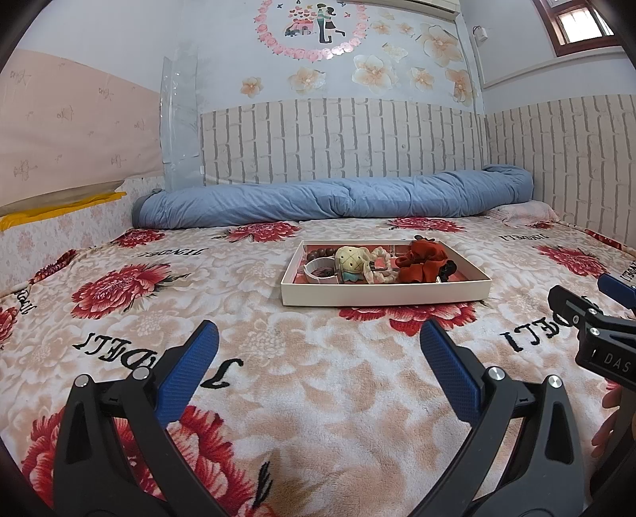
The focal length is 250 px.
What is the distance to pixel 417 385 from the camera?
19.4cm

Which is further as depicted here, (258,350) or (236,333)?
(236,333)

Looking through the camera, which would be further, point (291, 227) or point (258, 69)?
point (258, 69)

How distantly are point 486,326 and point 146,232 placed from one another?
1190mm

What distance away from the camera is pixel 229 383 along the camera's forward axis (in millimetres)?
206

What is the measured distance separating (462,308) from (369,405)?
228 millimetres

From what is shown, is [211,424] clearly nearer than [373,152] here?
Yes

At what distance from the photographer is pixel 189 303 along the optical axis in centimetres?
35.4

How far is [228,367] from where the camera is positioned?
229 mm

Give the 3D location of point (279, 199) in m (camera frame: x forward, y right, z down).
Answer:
(0.945, -0.151, -0.213)

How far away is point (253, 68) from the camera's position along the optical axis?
110.7cm

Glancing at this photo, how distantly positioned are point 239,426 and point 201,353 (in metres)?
0.12

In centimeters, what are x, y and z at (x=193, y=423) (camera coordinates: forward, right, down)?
(14.9, -10.4, 14.3)

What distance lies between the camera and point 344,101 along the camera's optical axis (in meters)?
1.20

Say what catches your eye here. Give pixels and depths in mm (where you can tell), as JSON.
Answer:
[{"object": "pale round charm", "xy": [352, 259], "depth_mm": 430}, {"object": "flowered blanket", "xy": [278, 397], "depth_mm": 192}, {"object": "cream scrunchie", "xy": [381, 266]}, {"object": "flat white box", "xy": [381, 294], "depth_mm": 331}, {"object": "rolled blue quilt", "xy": [338, 196], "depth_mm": 946}, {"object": "red scrunchie", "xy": [421, 262], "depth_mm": 386}]

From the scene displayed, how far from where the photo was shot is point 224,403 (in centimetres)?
18.0

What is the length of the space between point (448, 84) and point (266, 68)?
114.6cm

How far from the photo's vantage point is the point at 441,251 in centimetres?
35.7
